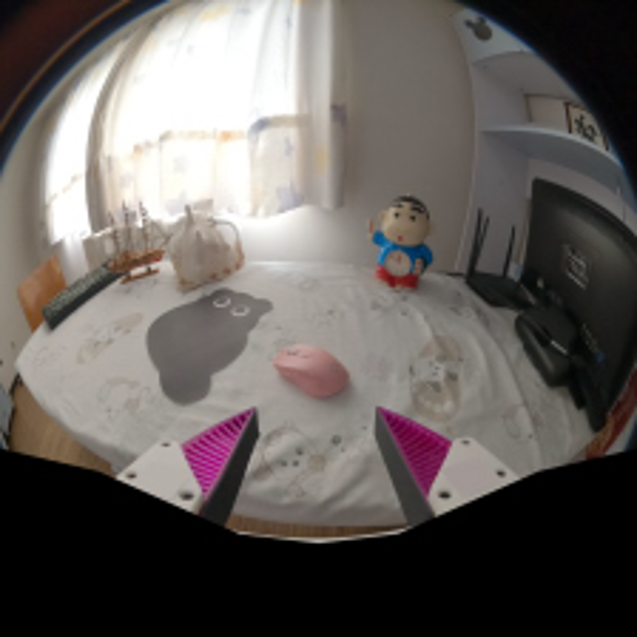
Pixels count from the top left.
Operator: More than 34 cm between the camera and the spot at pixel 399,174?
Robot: yes
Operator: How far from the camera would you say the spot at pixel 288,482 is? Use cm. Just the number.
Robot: 22.4
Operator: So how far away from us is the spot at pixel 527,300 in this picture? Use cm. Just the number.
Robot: 52.2
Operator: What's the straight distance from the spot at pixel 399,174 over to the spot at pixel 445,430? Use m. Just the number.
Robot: 0.794
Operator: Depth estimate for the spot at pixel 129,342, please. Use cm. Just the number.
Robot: 37.1
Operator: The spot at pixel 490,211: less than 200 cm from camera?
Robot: yes
